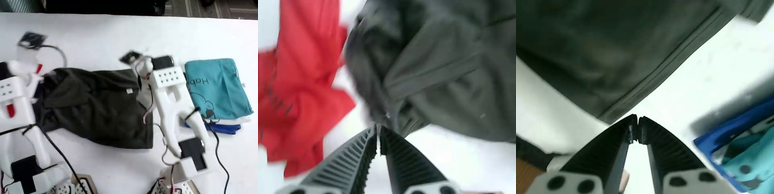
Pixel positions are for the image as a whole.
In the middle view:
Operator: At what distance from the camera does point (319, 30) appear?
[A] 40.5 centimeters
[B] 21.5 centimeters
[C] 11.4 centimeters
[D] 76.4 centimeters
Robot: B
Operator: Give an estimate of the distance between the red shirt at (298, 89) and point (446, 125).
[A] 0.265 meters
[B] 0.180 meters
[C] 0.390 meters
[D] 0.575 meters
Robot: B
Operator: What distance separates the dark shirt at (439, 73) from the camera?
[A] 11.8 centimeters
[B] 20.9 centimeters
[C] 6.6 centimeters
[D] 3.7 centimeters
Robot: B
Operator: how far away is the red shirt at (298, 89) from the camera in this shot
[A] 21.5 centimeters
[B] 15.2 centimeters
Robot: A
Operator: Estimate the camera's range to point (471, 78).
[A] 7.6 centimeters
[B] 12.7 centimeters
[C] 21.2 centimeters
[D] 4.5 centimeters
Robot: C
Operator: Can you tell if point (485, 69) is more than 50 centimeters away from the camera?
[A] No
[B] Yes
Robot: A
